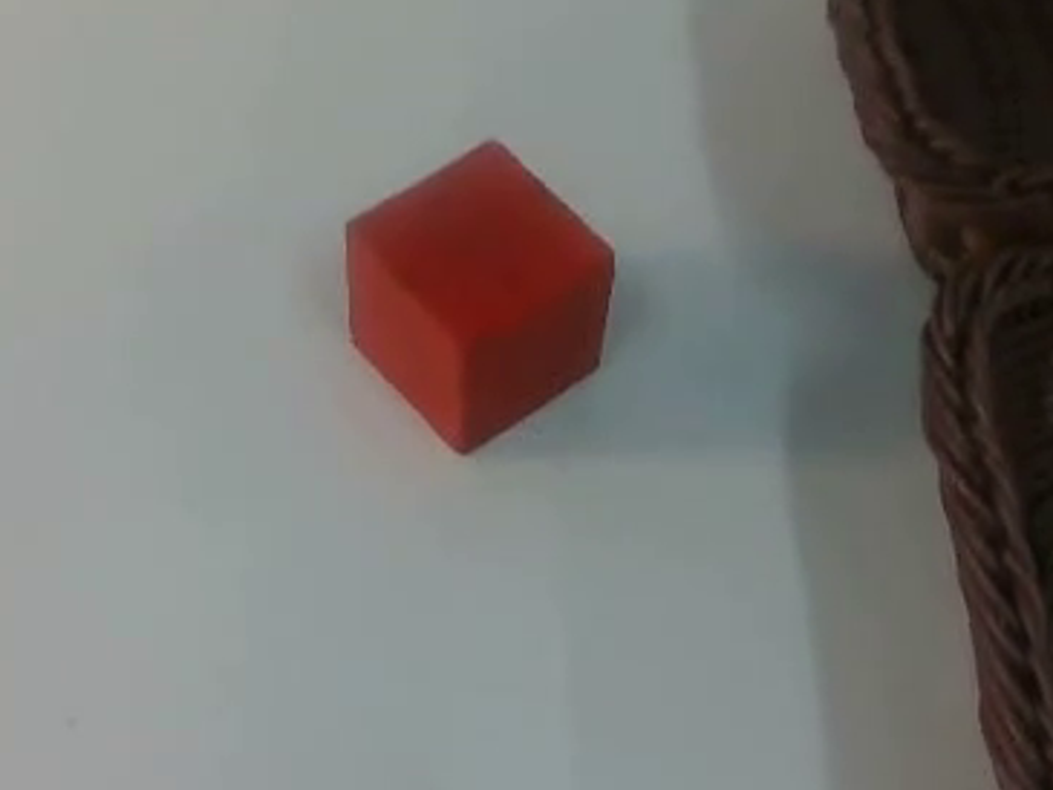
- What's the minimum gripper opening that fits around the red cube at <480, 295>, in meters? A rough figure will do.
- 0.07 m
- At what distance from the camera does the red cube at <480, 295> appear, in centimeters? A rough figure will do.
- 43 cm
